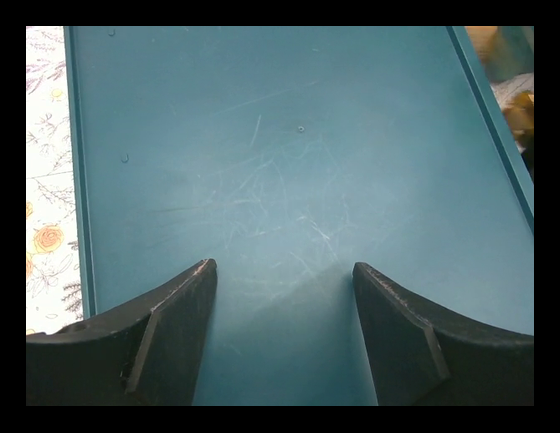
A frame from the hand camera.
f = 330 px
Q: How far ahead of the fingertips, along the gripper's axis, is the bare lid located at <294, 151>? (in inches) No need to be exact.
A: Approx. 2 inches.
